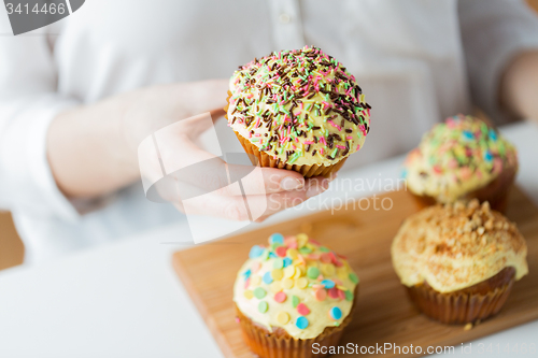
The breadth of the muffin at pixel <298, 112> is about 2.8 inches.
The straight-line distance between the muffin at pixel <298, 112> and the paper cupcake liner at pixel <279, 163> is 1.2 inches.
